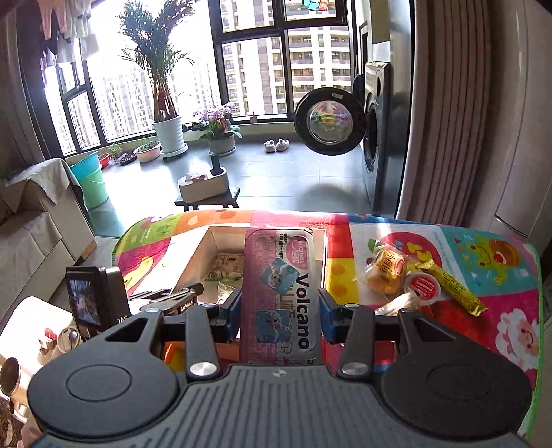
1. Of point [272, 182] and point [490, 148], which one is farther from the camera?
Point [272, 182].
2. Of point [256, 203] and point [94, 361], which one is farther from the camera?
Point [256, 203].
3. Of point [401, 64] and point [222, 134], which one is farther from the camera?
Point [222, 134].
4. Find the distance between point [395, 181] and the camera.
100.1 cm.
